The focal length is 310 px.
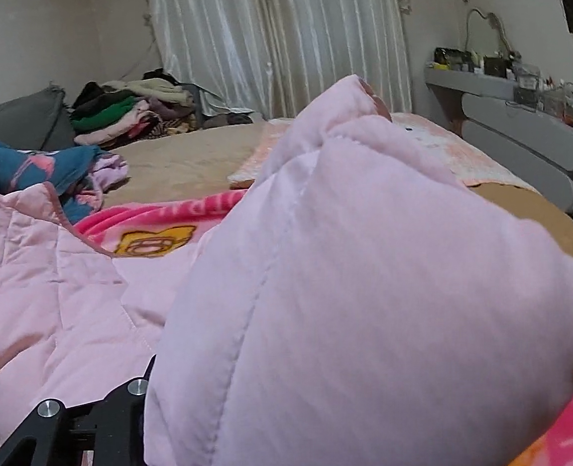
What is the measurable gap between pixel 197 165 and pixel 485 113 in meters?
1.717

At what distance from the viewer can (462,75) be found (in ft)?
5.447

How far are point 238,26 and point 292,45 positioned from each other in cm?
47.1

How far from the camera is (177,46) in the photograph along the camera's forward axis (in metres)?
2.136

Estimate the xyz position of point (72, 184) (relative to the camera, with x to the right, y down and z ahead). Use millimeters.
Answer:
(-628, -159, 740)

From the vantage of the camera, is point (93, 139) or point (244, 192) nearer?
point (244, 192)

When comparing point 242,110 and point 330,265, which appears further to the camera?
point 242,110

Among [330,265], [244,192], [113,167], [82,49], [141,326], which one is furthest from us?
[82,49]

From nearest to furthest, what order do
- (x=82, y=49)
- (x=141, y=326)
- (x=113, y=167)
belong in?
(x=141, y=326), (x=113, y=167), (x=82, y=49)

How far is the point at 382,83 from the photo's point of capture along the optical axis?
229.8 cm

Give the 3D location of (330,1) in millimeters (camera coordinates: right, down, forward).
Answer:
(439, -1887, 1954)

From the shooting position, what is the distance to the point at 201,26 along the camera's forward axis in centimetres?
207.6

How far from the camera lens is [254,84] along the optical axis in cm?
234.3

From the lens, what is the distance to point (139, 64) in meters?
2.227

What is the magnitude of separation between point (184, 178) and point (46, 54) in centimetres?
203.9

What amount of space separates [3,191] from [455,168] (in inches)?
47.13

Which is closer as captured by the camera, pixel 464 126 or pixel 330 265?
pixel 330 265

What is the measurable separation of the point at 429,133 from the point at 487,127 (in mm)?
945

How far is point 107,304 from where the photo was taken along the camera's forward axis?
0.147 metres

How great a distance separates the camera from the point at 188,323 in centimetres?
7.4

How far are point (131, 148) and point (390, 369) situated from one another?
1.816 meters

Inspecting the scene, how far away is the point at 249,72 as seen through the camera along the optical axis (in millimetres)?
2301

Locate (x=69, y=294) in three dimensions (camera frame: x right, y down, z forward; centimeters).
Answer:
(-13.1, 3.6, 14.9)
